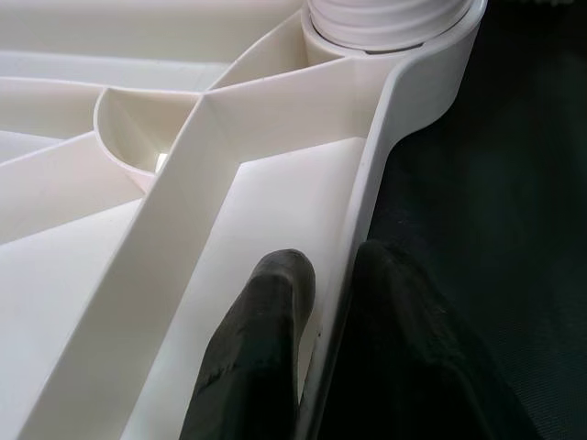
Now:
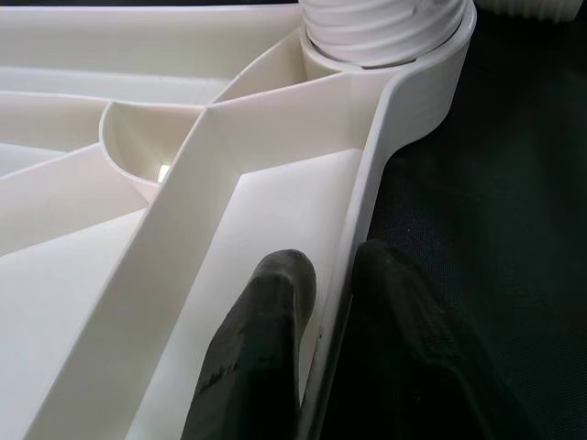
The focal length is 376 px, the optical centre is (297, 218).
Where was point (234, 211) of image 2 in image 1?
[234, 201]
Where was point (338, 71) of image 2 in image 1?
[341, 56]
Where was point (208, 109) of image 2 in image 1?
[205, 96]
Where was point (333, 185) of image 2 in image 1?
[335, 175]
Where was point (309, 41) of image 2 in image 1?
[311, 25]
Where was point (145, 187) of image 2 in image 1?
[141, 177]
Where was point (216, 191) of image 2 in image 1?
[216, 181]
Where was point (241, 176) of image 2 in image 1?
[241, 165]
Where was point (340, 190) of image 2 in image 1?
[343, 180]
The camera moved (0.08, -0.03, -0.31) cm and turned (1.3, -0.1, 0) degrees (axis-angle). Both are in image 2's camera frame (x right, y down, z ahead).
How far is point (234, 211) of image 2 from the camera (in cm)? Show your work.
Same point in image 1: (234, 201)
Lens distortion: small
Without the rotation = (234, 201) rotated by (-1.3, 0.1, 0) degrees = (235, 210)
Parallax in x = 235 − 234 = 1 px, too small to triangulate
Estimated depth ≈ 16.2 cm
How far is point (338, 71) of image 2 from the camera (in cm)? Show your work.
Same point in image 1: (341, 56)
Lens distortion: small
Without the rotation = (341, 56) rotated by (-1.3, 0.1, 0) degrees = (341, 66)
Parallax in y = 66 − 71 = -5 px, too small to triangulate
Estimated depth ≈ 13.0 cm
